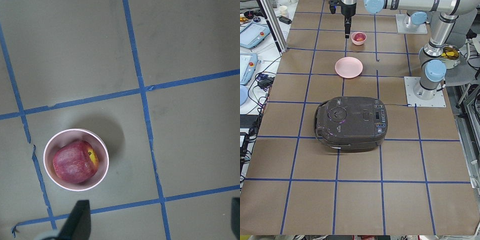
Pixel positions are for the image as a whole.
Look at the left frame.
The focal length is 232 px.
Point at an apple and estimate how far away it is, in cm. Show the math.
Location: (73, 161)
Endpoints: (55, 173), (95, 153)
Span in the image = sqrt((95 - 55)**2 + (173 - 153)**2) = 45 px
Actual span ~ 8.1 cm
Distance = focal length * actual span / span in the image = 232 * 8.1 / 45 = 41.8 cm
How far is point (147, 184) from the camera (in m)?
0.490
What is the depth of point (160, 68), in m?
0.444
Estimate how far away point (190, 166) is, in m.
0.481
